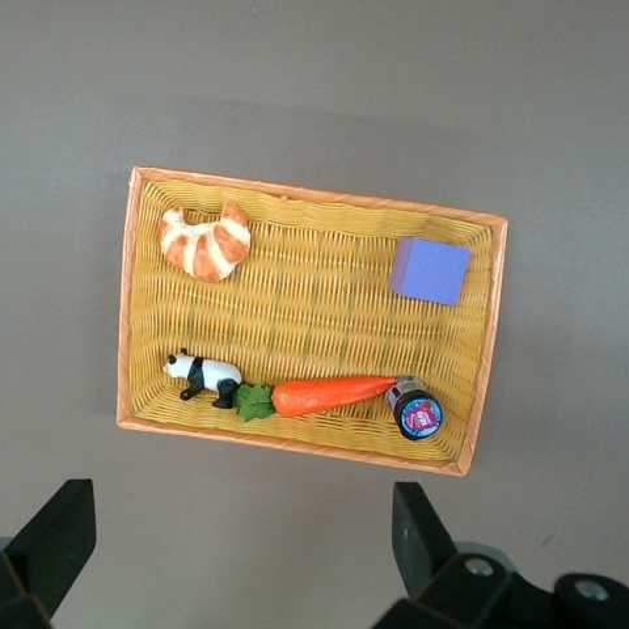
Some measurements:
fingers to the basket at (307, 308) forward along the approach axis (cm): 43.5
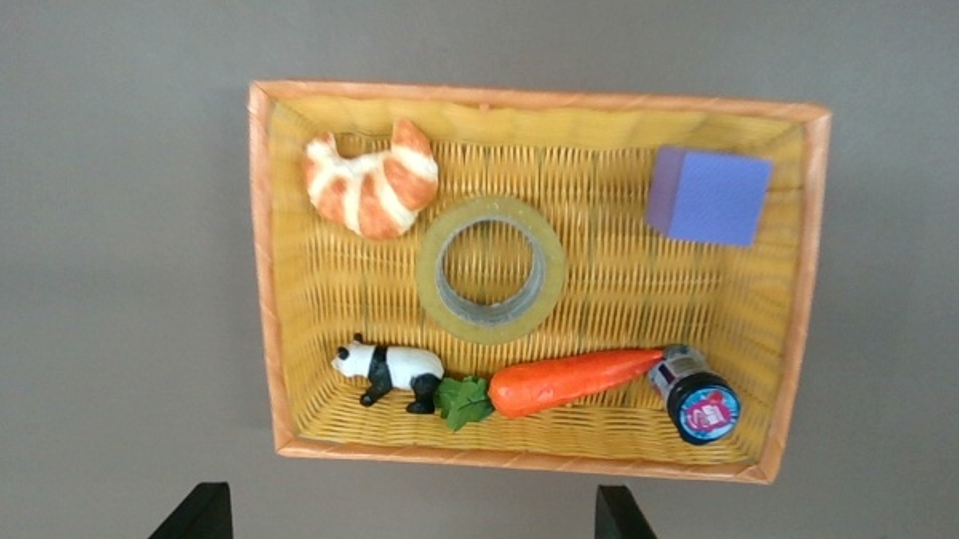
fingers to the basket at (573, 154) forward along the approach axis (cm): 33.2
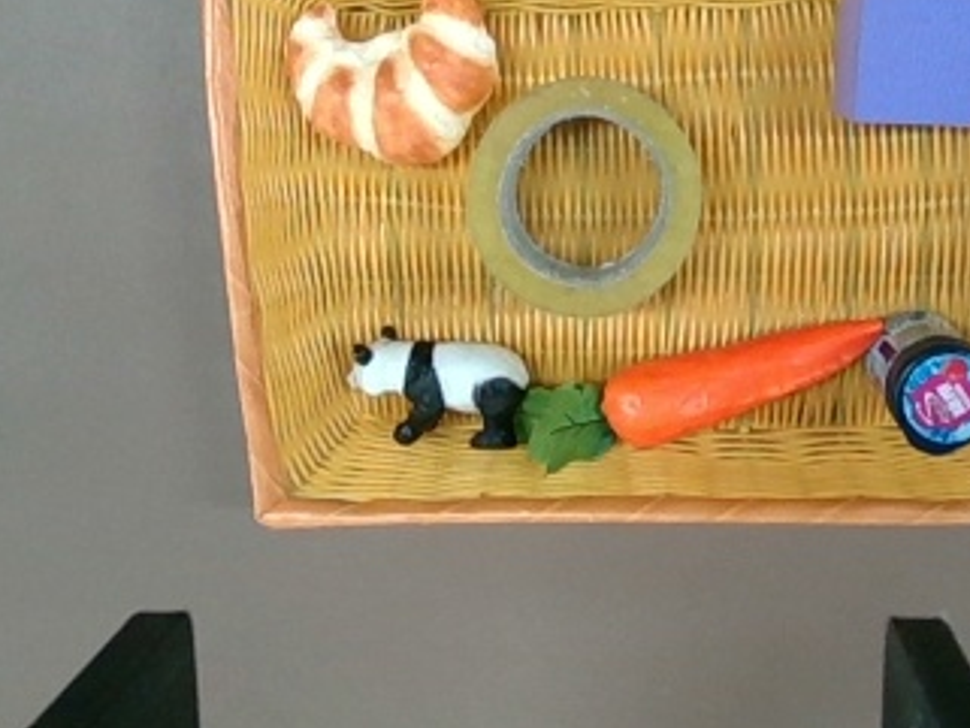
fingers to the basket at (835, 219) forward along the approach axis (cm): 42.9
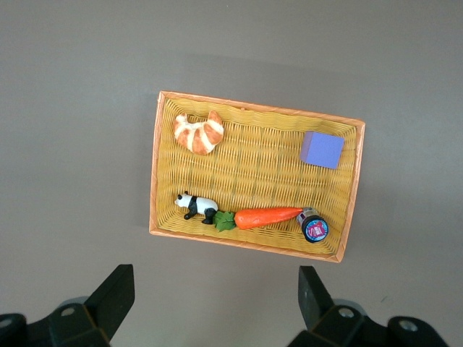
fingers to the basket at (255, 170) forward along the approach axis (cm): 43.8
